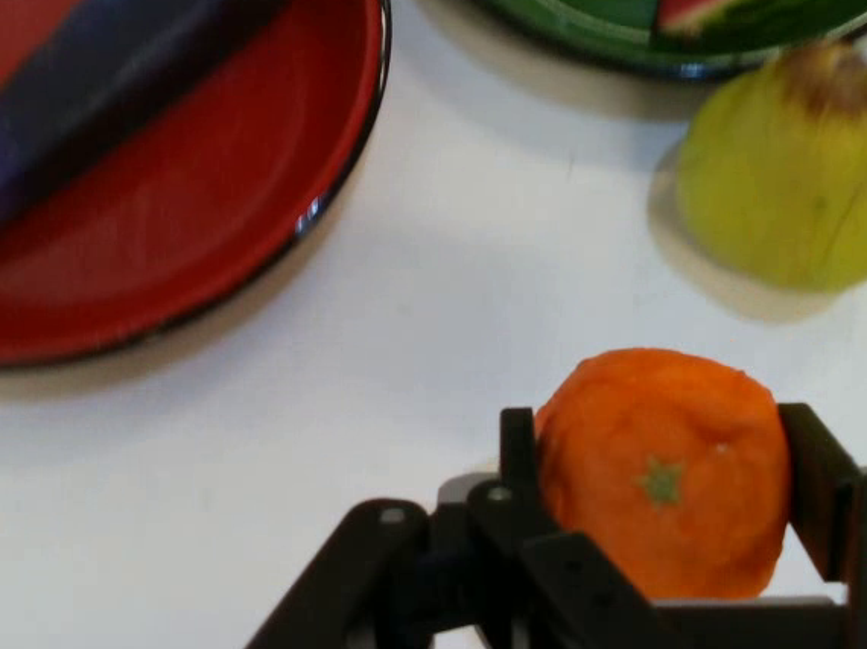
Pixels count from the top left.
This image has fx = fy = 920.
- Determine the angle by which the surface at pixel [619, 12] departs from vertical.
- 89°
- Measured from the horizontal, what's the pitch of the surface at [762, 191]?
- 69°
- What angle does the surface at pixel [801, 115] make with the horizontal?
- 49°
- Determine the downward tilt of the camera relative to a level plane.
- 74°
